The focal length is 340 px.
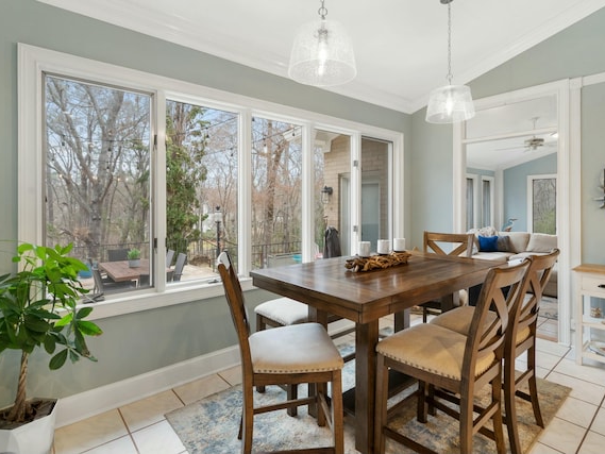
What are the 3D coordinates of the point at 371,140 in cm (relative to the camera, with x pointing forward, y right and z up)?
(413, 84, 104)

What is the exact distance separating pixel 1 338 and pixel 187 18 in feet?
7.39

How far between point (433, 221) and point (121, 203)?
345 cm

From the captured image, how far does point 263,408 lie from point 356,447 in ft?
1.89

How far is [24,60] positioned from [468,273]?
9.34ft

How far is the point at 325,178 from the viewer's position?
3.73 m

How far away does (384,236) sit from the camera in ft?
14.2

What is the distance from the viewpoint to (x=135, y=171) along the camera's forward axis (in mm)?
2483

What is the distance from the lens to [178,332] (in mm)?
2598

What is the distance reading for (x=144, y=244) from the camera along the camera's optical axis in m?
2.52

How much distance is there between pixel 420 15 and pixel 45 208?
3103 millimetres

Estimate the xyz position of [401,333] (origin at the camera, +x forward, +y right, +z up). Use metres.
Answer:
(1.80, 0.52, -0.56)

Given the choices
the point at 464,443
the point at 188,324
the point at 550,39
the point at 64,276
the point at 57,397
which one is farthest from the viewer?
the point at 550,39

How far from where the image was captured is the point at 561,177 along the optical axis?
3.16m

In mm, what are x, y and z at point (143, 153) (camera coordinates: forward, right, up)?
(2501, -1146, 529)

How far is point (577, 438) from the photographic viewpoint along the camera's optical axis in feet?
6.24

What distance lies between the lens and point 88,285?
7.59ft

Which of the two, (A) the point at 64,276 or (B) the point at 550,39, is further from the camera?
(B) the point at 550,39

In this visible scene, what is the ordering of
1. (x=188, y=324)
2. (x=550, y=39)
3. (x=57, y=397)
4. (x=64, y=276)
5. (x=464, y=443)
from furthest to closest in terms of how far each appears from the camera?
(x=550, y=39) → (x=188, y=324) → (x=57, y=397) → (x=64, y=276) → (x=464, y=443)

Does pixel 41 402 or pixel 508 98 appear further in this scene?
pixel 508 98

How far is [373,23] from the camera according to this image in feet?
9.39

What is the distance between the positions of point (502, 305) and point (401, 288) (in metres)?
0.43
